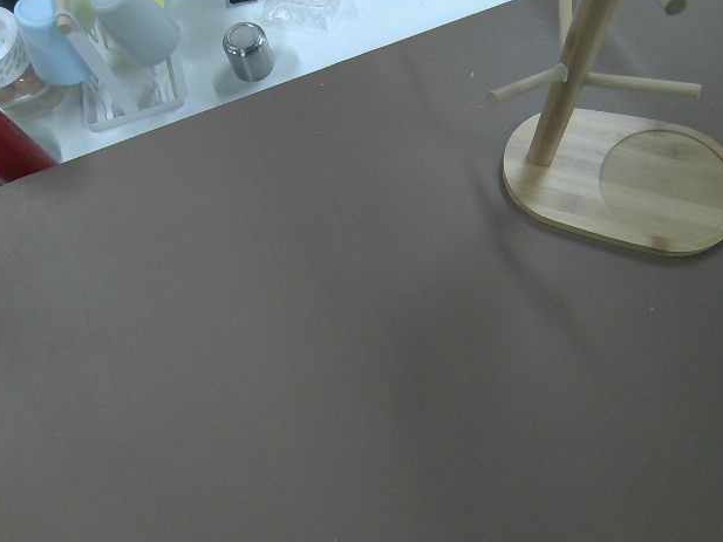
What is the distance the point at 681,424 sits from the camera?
43.9 centimetres

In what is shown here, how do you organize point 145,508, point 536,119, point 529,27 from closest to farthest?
point 145,508 → point 536,119 → point 529,27

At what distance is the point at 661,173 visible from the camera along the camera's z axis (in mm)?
511

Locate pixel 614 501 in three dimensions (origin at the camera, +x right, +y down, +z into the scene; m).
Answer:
(0.198, 0.180, 0.424)

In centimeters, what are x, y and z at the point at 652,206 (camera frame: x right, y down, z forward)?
(26.7, -5.9, 50.1)

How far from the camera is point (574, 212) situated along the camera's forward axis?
1.659 ft

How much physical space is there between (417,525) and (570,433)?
0.144m

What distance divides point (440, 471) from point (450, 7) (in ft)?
1.988

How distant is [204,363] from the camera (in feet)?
1.628

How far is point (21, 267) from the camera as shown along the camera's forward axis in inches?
21.70

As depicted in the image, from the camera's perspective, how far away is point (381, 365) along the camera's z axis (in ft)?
1.574

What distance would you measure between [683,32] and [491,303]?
37.1cm

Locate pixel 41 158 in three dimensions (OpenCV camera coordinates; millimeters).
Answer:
(-380, -134, 647)

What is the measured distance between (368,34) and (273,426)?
53.8 cm

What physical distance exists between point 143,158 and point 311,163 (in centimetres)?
18.3

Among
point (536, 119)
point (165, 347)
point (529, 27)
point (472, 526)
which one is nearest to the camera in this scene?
point (472, 526)

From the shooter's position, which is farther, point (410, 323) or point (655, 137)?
point (655, 137)

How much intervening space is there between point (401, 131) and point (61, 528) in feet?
1.572

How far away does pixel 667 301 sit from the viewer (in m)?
0.476

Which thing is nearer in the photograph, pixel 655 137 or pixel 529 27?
pixel 655 137

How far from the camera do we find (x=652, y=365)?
0.458 metres

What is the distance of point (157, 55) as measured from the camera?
2.149ft

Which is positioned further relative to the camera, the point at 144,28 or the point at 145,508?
the point at 144,28
